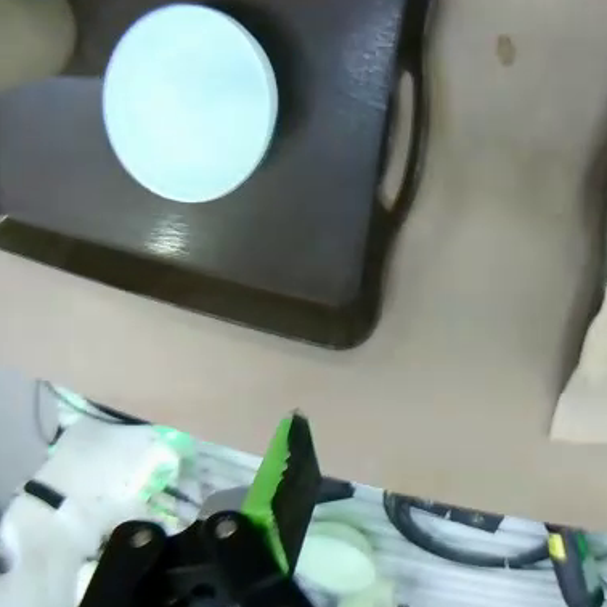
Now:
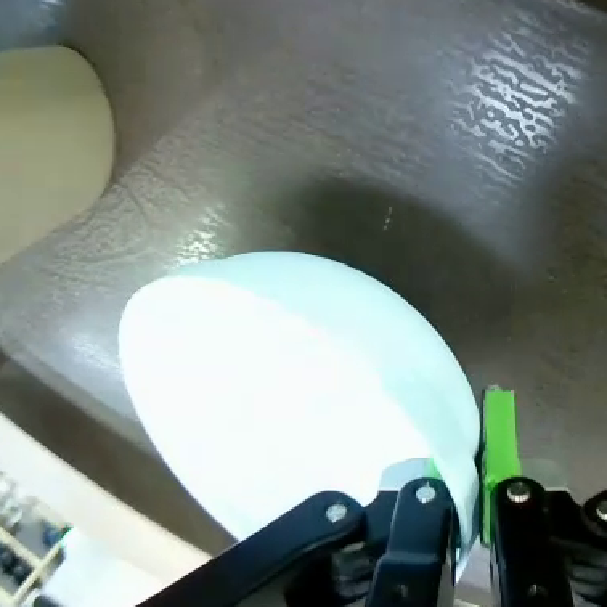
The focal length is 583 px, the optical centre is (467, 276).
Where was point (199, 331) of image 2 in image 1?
[120, 75]
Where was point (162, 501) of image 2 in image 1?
[106, 268]
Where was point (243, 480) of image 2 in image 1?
[140, 164]
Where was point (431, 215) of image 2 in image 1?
hidden
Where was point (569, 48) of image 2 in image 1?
out of view
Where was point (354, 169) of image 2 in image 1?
hidden
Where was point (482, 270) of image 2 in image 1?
hidden
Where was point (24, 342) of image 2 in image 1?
[22, 198]
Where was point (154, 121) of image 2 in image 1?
[102, 17]
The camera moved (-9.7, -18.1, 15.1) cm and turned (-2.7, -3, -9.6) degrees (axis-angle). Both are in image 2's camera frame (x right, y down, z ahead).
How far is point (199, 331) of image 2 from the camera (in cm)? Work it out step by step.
Same point in image 1: (120, 75)
Lens distortion: too large to triangulate
Depth by eye ≈ 14.5 cm
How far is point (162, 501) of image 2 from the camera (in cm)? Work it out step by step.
Same point in image 1: (106, 268)
Lens distortion: too large to triangulate
Depth by eye ≈ 24.8 cm
